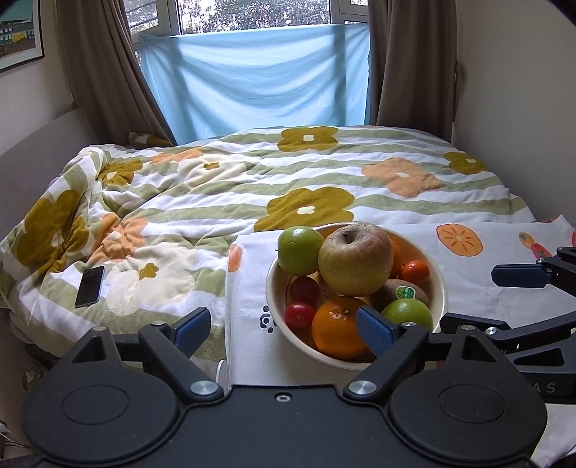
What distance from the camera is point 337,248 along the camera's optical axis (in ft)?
0.76

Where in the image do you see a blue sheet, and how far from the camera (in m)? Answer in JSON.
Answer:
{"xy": [252, 79], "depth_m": 1.277}

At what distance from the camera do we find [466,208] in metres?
0.70

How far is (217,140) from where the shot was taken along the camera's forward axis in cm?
116.2

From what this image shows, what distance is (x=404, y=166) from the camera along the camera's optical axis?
0.90 meters

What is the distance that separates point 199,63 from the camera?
3.854 feet

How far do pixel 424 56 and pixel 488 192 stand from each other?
0.91 m

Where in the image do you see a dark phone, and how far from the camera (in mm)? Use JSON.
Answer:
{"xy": [89, 286], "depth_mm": 572}

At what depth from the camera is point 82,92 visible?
1010mm

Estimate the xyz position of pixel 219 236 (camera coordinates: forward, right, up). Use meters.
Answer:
(0.707, -0.173, 0.036)

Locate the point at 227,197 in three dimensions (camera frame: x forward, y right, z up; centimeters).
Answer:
(83.8, -18.0, 16.8)

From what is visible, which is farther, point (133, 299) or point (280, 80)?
point (280, 80)

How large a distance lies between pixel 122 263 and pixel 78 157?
428 mm

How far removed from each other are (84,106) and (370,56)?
1.64 metres

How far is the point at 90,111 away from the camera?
1.10 metres

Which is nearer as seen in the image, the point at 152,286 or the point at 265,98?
the point at 152,286

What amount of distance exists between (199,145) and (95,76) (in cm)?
84.9

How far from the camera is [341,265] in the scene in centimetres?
22.7

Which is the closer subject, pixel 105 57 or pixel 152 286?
pixel 152 286
